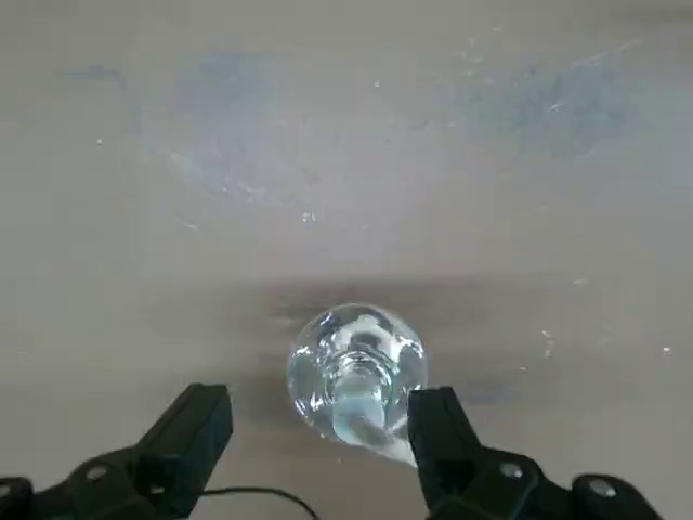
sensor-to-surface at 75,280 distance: 266 mm
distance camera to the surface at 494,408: 279 mm
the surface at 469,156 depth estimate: 265 mm
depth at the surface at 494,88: 262 mm
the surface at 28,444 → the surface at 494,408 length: 310 mm
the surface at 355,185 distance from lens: 265 mm
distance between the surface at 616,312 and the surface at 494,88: 167 mm
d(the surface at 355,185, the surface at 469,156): 74 mm
